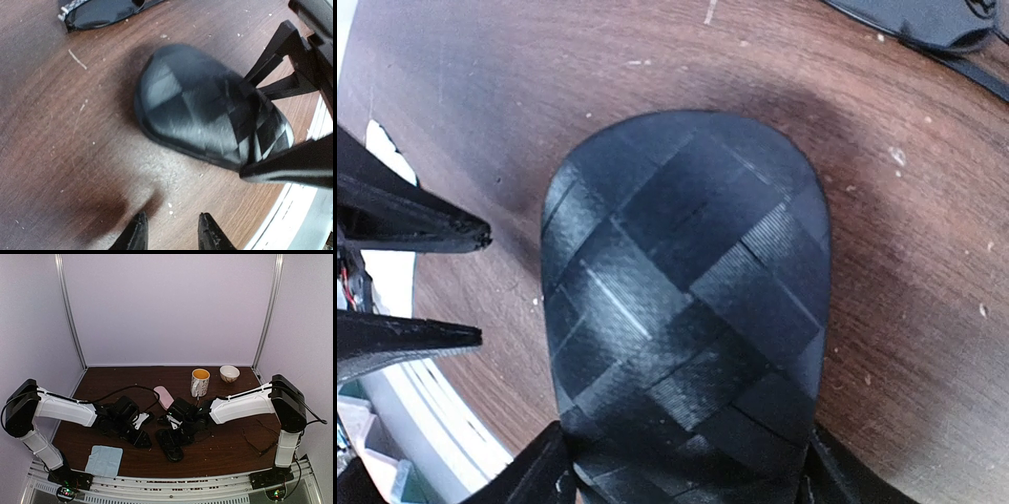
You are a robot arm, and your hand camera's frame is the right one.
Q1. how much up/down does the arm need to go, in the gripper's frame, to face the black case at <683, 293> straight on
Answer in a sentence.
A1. Looking through the wrist camera, the vertical separation between the gripper's forward line and the black case at <683, 293> is 6 centimetres up.

